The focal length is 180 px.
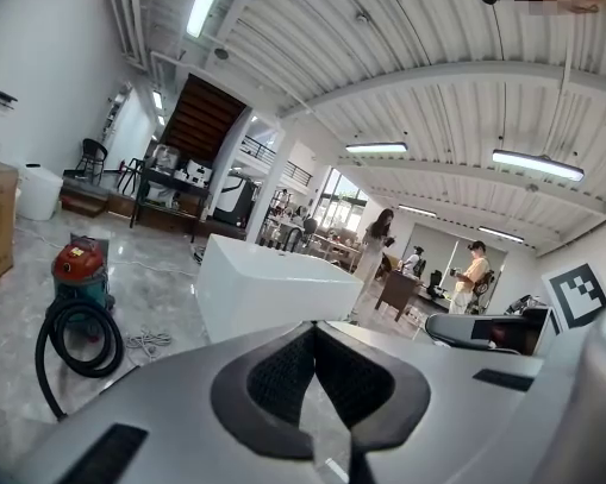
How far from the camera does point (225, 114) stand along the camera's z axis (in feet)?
10.599

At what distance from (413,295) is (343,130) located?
328.3cm

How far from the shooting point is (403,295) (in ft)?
8.617

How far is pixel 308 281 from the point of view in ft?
4.088

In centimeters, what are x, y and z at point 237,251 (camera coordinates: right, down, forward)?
(-53.2, 7.9, 142.7)

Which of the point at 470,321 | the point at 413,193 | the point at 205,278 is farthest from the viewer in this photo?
the point at 413,193

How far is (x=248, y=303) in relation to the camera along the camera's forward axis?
0.967m

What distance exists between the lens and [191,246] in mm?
2373

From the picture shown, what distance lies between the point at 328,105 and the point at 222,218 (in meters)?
2.900

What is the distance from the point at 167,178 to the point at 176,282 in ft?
5.067

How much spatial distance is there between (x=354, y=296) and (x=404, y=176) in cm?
349.3

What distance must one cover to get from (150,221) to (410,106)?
4.159 meters

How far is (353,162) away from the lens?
4075mm

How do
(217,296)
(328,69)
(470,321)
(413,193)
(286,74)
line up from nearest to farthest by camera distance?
1. (470,321)
2. (217,296)
3. (328,69)
4. (286,74)
5. (413,193)

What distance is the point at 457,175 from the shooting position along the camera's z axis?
2.335 meters

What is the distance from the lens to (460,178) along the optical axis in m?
2.684

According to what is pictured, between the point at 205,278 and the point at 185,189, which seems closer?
the point at 205,278

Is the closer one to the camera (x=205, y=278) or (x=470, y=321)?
(x=470, y=321)

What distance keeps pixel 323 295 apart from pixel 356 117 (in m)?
2.820

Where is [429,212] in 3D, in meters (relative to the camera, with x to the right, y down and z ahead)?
(3.593, -0.834, 4.433)

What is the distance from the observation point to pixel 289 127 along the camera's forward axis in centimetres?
335.8

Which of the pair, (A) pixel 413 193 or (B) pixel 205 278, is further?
(A) pixel 413 193

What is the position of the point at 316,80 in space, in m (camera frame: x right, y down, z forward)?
(0.163, -2.298, 2.016)
